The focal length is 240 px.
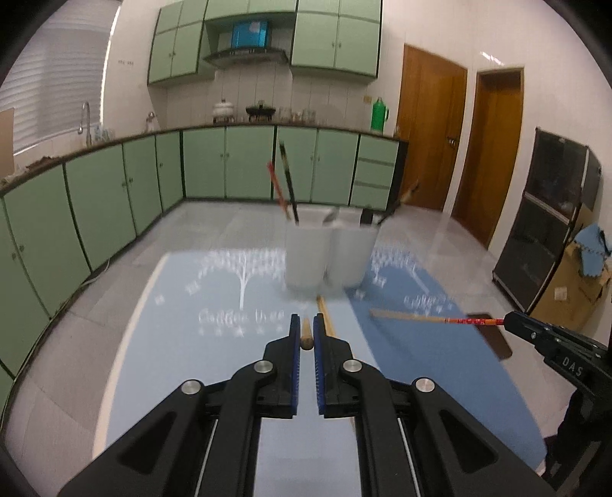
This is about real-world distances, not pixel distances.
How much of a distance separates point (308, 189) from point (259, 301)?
73.87 inches

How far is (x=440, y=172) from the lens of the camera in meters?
2.422

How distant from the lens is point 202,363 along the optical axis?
0.841 feet

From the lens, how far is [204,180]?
6.725 ft

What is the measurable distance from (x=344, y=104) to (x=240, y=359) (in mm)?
2589

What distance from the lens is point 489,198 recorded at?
1.914m

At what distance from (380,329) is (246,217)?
174.0cm

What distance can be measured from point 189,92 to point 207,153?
1043 millimetres

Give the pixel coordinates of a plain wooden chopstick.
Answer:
(305,337)

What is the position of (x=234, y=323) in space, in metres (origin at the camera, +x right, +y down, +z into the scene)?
(-0.103, 0.092, 0.321)

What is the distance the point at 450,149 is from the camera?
2.243 meters

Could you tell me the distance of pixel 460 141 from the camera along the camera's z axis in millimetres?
2155

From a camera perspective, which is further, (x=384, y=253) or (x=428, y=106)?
(x=428, y=106)

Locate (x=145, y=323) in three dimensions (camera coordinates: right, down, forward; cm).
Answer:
(-24.6, 9.7, 28.9)

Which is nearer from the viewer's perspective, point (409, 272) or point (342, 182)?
point (409, 272)

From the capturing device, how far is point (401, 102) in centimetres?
200.7

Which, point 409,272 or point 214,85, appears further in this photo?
point 214,85

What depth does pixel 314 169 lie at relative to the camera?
78.28 inches
